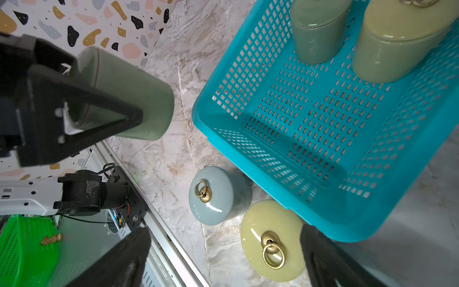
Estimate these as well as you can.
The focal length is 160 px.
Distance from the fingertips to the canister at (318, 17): 27.4 centimetres.
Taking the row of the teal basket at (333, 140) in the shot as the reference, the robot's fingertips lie below it.
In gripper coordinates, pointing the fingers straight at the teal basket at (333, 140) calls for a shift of 16.8 centimetres right and 2.2 centimetres down.
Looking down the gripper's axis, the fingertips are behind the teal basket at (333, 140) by 16.7 centimetres.
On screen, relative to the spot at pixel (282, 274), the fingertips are higher.
